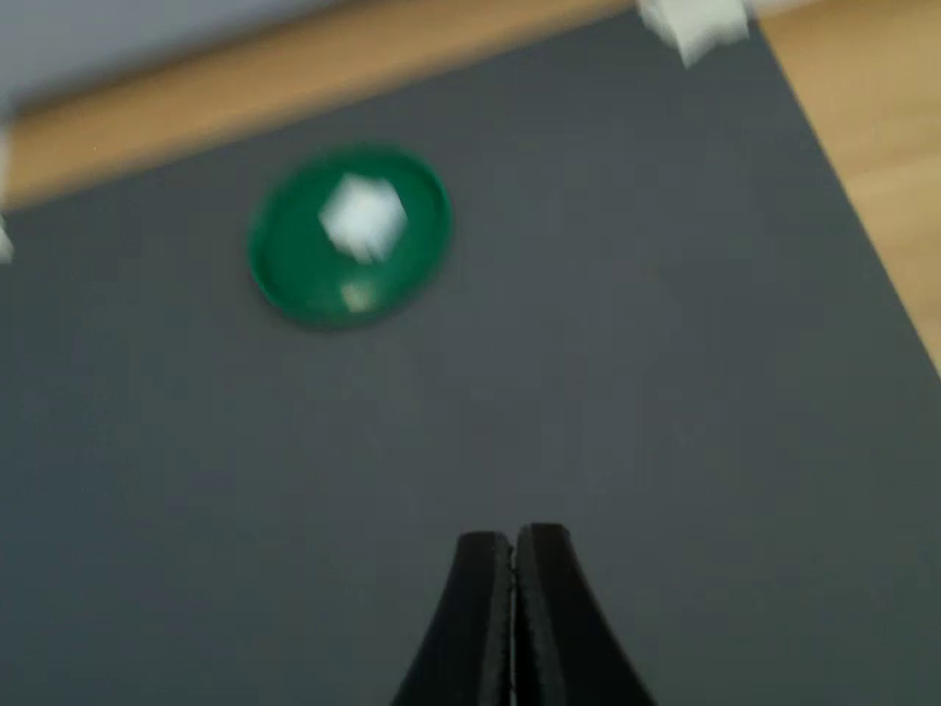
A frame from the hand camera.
Question: Which of the green lid at x=312, y=278 or the white terminal at x=363, y=214 would need the larger backdrop to be photographed in full?
Answer: the green lid

Question: To move the green lid at x=312, y=278 closer to the middle of the picture, which way would it have to go, left or right?
Answer: right

Question: Suppose the right arm holds the white terminal at x=363, y=214 and the left arm holds the green lid at x=312, y=278, each across its width. Which arm has its fingers farther apart, left arm or right arm?
Answer: left arm

